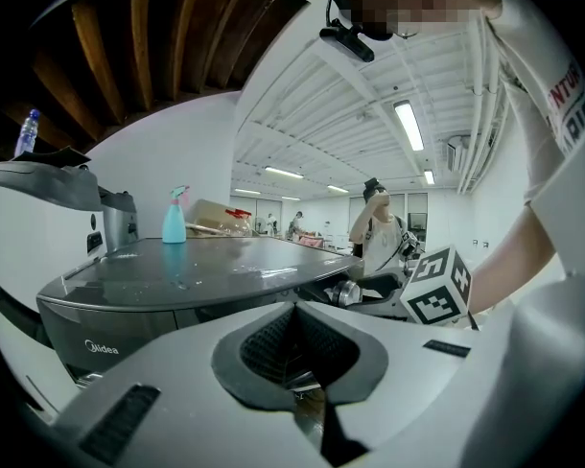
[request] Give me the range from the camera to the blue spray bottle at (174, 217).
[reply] 0.40 meters
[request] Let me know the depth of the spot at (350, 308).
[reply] 0.23 meters
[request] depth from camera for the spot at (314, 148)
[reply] 2.92 meters
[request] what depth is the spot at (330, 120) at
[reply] 1.97 meters
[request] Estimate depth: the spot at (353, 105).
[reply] 1.56 meters
